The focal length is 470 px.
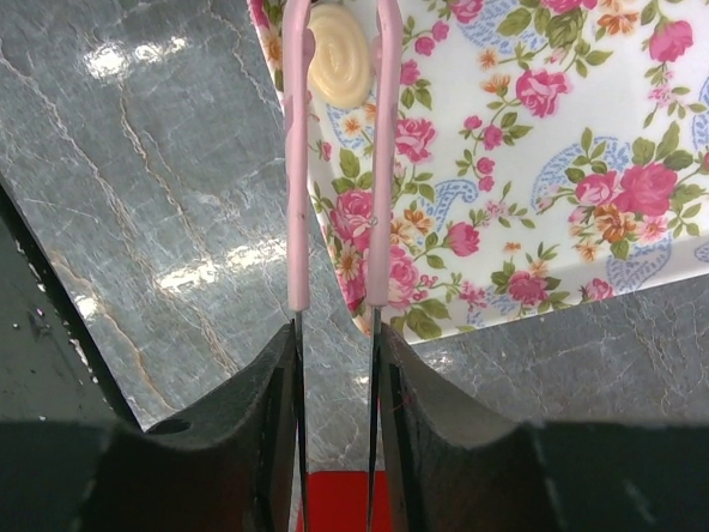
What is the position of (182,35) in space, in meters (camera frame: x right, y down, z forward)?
(-0.068, -0.091, 0.182)

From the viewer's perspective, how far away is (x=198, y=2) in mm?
178

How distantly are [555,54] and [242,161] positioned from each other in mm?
132

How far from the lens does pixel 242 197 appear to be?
20.6 cm

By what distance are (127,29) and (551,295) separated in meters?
0.207

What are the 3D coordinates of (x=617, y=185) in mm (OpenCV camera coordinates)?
(111, -34, 199)

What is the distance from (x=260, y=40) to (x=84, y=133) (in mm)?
90

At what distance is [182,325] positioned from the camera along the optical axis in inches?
9.02

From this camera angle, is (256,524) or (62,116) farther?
(62,116)

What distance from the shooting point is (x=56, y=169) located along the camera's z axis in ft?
0.661

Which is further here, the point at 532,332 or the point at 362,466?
the point at 362,466

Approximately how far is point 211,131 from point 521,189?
0.437 ft

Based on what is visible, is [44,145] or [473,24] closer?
[473,24]

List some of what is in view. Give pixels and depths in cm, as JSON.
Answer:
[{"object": "cream chocolate", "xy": [338, 37], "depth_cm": 16.7}]

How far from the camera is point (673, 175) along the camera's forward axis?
0.649ft

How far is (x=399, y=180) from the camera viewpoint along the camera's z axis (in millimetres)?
199

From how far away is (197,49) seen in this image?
184 millimetres

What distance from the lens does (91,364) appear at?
23.8 centimetres
